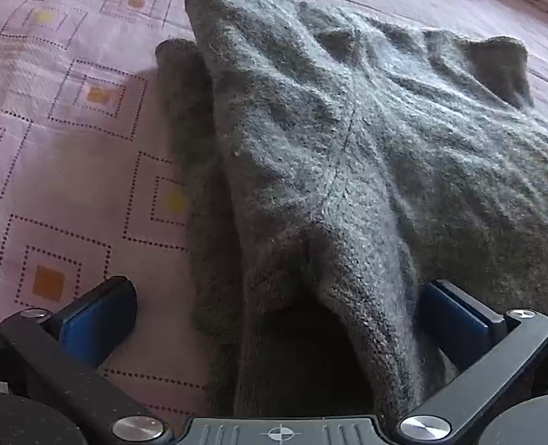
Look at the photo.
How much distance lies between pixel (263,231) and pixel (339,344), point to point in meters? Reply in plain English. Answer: That's roughly 0.036 m.
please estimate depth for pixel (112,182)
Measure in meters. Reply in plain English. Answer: I'd estimate 0.164 m.
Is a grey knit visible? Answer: Yes.
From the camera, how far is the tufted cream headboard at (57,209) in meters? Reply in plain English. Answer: I can't answer that: there isn't a tufted cream headboard in the photo.
